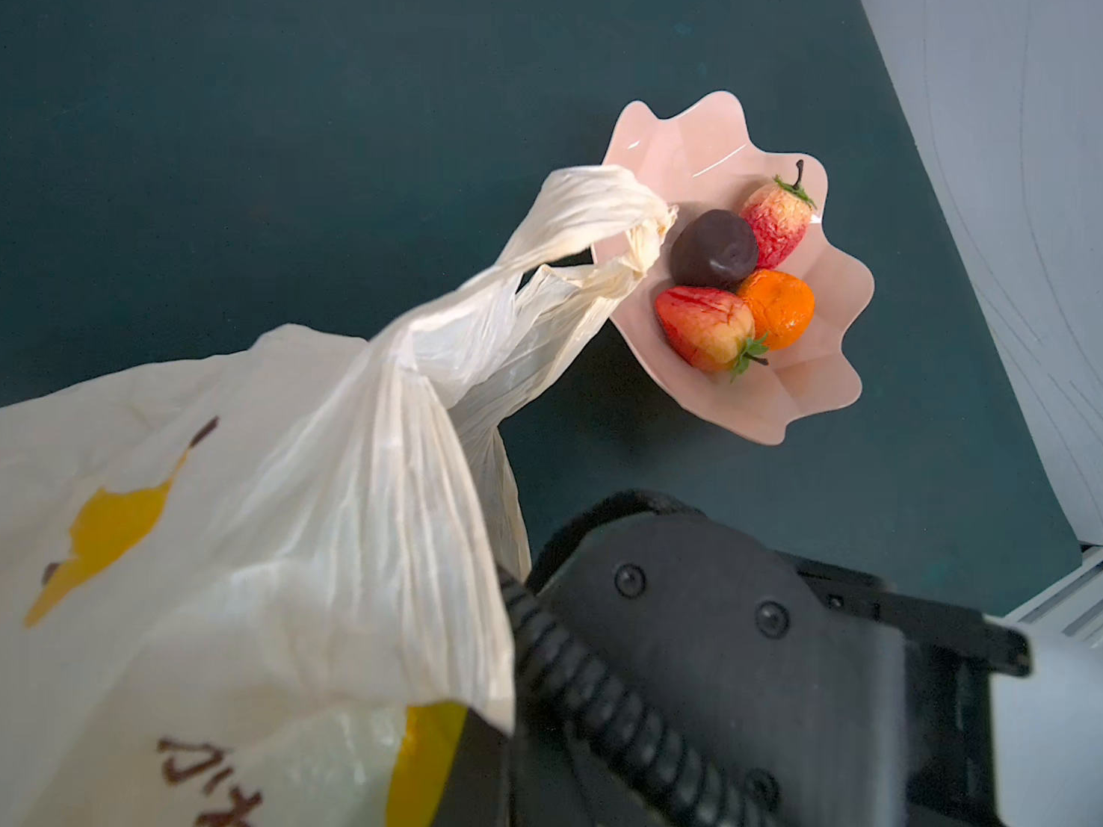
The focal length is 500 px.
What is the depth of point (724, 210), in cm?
37.5
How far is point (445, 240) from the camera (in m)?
0.34
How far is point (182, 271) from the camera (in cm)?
28.3
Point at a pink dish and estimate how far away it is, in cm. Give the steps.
Position in the image: (691, 155)
Opposite edges: (731, 94), (751, 439)
Size in pixels = sqrt((751 - 731)^2 + (439 - 94)^2) = 346 px
Physical size: about 24.4 cm
Distance from the camera = focal length * physical size / size in pixels = 500 * 24.4 / 346 = 35.3 cm
